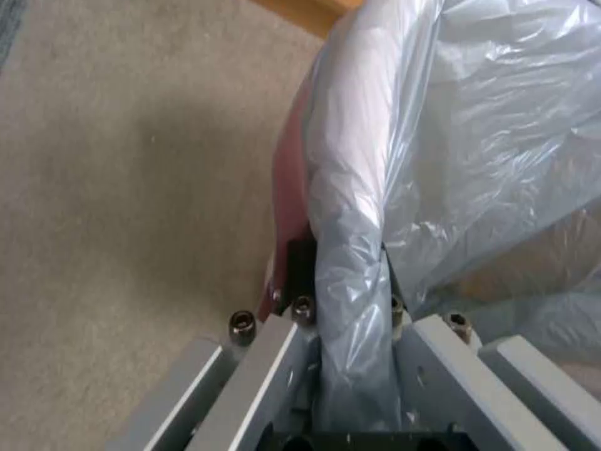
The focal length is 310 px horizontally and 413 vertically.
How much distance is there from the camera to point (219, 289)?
0.349 meters

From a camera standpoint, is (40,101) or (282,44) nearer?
(40,101)

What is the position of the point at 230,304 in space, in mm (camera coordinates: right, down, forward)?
(-80, 67, 351)

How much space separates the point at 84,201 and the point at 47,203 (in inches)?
1.22

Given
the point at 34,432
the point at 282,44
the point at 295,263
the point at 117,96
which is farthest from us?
the point at 282,44

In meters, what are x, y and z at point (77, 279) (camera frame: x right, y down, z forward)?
(-0.220, 0.040, 0.301)

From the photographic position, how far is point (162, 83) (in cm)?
35.1

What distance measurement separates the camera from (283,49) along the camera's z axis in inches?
16.29

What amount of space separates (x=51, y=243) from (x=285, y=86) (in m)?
0.291

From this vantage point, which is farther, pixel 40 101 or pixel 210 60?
pixel 210 60

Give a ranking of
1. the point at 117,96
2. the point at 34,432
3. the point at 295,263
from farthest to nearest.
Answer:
the point at 117,96, the point at 34,432, the point at 295,263

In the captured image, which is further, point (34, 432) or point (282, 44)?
point (282, 44)

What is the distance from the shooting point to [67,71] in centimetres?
31.9

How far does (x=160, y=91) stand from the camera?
34.9cm

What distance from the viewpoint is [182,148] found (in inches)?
13.78

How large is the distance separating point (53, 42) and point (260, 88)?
22.0cm

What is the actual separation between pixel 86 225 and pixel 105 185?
1.40 inches

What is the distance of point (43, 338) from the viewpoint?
286 millimetres

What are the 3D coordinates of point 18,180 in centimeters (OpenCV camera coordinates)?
(-27.1, -3.3, 29.3)

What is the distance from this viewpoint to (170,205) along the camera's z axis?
0.339 meters

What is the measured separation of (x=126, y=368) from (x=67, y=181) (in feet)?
0.500

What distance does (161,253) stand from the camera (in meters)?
0.331

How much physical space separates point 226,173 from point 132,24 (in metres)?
0.164
